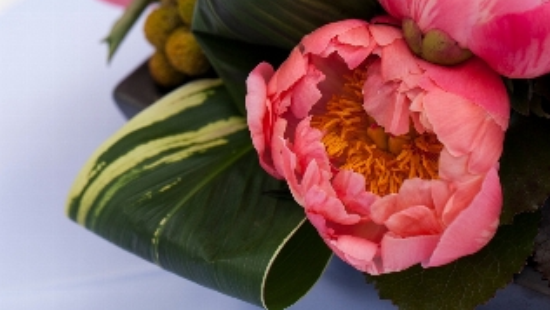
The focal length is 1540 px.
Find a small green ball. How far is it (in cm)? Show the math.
Location: (187, 53)
Edges: (173, 33), (201, 74)
Size in the image = √((201 - 173)² + (74 - 33)²) = 50 px
Actual size ≈ 2.0 cm
Depth = focal length · actual size / size in the image = 1540 · 2.0 / 50 = 61.6 cm
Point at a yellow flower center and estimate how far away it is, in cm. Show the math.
Location: (373, 141)
Edges: (326, 105), (434, 178)
Size in the image = √((434 - 326)² + (178 - 105)²) = 130 px
Actual size ≈ 4.4 cm
Depth = focal length · actual size / size in the image = 1540 · 4.4 / 130 = 52.1 cm
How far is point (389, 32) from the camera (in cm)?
51.3
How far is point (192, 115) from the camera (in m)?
0.604
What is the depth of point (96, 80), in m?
0.743
